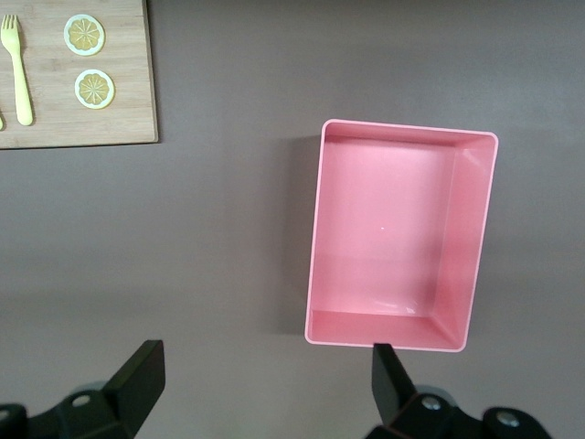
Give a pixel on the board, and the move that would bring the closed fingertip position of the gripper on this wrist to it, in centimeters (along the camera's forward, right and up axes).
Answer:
(55,128), offset (39.6, -37.2, 20.8)

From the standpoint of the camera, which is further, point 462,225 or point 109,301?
point 109,301

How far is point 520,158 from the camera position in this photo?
1.907 ft

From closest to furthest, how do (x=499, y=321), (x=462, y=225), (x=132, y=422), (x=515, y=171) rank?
(x=132, y=422), (x=462, y=225), (x=515, y=171), (x=499, y=321)

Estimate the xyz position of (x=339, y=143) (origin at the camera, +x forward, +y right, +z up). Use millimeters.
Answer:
(575, 73, 126)

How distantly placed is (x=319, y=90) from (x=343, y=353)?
45.3 cm

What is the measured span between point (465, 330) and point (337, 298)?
0.671ft

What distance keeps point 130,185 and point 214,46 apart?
262 millimetres

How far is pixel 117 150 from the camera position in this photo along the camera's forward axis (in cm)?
57.4

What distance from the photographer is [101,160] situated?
22.68 inches

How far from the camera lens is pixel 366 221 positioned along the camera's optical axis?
0.596 m

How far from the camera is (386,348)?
0.138 metres

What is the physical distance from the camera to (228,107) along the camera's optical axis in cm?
56.5

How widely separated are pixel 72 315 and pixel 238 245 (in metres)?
0.320

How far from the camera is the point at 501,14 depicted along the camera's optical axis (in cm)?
54.7

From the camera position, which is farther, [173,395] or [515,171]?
[173,395]

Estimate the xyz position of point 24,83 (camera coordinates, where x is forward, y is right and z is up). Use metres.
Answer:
(0.545, -0.421, 0.214)

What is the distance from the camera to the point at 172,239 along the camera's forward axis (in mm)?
597

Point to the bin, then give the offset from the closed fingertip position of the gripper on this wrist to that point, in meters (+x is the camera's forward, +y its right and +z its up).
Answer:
(471, 238), offset (0.360, 0.273, 0.034)
